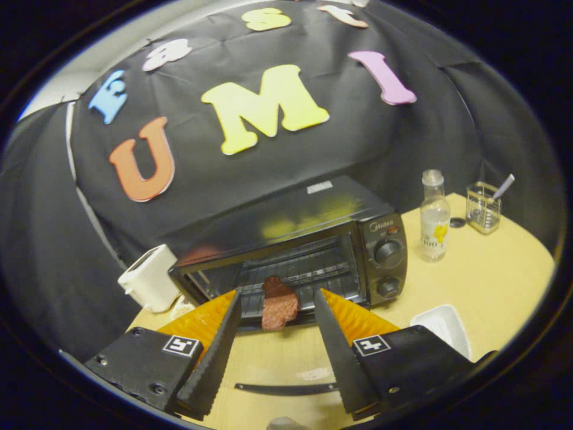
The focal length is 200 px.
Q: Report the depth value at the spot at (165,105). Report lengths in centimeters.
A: about 47.6 centimeters
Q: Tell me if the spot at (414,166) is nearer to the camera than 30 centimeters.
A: no
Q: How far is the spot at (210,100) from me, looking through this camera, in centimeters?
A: about 49.5 centimeters
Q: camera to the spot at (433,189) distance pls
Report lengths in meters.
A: about 0.267 meters
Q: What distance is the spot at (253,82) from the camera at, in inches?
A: about 19.2 inches
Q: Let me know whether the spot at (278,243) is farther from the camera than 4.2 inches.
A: yes
